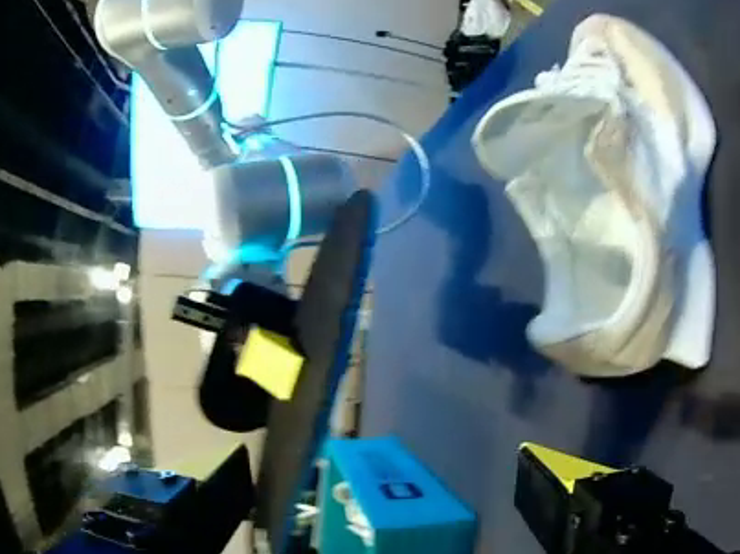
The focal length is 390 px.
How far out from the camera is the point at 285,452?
0.497ft

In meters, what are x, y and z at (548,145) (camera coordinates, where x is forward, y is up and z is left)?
(0.236, 0.092, -0.120)

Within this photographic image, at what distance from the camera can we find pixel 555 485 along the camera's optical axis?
3.02 inches

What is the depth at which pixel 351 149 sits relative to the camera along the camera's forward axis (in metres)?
2.209

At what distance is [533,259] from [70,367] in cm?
580.8

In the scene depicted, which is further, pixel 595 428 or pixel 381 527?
pixel 381 527

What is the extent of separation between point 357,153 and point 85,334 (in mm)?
4853

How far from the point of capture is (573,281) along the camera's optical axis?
9.23 inches

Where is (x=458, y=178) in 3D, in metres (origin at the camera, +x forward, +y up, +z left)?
(0.611, 0.162, -0.143)

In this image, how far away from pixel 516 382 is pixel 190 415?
252.6 cm

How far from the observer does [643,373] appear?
0.233 m

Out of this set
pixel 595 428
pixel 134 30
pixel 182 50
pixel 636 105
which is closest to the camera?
pixel 636 105

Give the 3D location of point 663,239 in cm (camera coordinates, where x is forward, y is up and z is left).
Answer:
(16.7, 2.4, -15.9)

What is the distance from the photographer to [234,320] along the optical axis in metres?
0.249

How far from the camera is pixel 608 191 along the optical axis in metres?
0.247

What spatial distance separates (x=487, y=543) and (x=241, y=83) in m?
1.747

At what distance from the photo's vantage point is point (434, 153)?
72.3 centimetres

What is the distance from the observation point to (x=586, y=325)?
0.180 m

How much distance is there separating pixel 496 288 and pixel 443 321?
0.156 metres

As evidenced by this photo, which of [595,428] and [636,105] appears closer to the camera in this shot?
[636,105]

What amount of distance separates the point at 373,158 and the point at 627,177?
2172 mm

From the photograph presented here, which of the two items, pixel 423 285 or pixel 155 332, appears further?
pixel 155 332

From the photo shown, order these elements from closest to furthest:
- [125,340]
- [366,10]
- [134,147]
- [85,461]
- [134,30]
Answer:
[134,30], [134,147], [366,10], [85,461], [125,340]
